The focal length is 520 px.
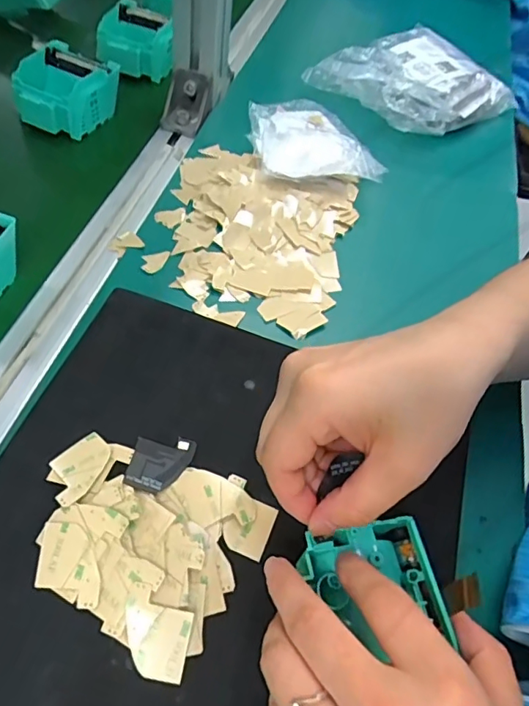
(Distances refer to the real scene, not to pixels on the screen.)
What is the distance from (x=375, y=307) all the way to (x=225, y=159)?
19.0 cm

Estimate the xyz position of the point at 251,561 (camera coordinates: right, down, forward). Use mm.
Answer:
(-7, 107, 261)

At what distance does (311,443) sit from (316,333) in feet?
0.561

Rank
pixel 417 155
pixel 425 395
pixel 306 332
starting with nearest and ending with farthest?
pixel 425 395 < pixel 306 332 < pixel 417 155

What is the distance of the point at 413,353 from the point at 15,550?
207mm

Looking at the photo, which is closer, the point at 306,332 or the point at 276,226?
the point at 306,332

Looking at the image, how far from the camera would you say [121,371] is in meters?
0.313

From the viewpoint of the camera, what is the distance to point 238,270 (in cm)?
39.1

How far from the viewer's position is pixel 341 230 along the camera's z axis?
43.3 centimetres

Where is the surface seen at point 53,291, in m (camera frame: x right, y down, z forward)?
(-0.146, -0.043, 0.351)

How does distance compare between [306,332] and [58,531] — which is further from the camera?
[306,332]

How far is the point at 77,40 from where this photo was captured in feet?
1.949

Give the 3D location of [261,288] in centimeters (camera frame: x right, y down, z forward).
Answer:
(-0.2, -4.8, 38.3)

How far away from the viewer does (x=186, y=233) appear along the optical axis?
0.404 metres

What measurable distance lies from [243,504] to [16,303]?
224mm

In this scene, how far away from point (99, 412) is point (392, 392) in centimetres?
17.3

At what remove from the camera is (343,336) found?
1.216ft

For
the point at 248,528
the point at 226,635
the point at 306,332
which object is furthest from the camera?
the point at 306,332

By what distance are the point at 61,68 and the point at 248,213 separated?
238mm

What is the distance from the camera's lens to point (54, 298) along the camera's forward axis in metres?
0.349

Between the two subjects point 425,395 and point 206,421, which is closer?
point 425,395

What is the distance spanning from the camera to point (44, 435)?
0.285 metres

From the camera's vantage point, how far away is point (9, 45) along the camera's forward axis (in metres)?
0.542
